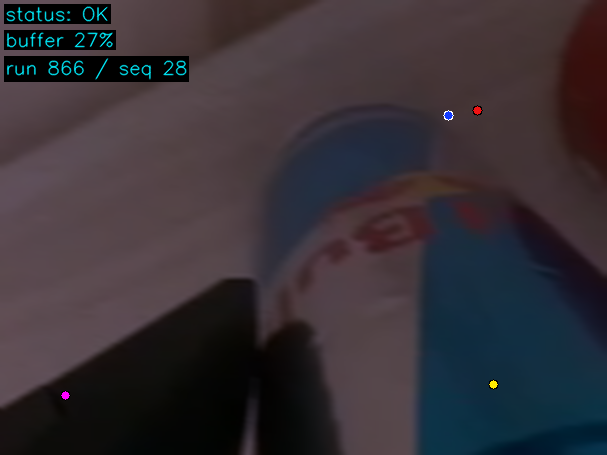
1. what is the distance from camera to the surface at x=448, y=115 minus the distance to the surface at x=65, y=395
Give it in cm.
10.6 cm.
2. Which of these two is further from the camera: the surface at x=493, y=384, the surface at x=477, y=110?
The surface at x=477, y=110.
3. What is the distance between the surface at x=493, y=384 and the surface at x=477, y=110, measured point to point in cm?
11.8 cm.
